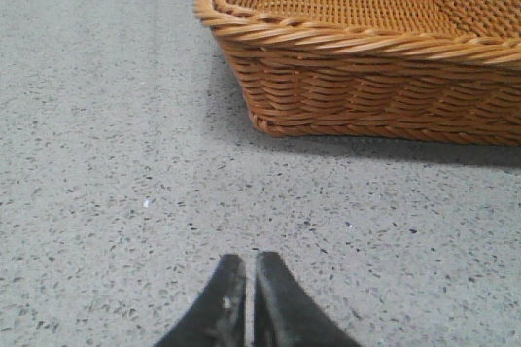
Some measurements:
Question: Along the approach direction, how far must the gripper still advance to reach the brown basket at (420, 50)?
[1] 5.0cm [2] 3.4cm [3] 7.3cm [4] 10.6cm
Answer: [4]

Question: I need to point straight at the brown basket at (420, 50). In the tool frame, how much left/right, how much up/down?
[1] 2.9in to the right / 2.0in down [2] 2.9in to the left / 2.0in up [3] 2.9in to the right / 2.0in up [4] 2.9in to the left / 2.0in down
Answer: [3]

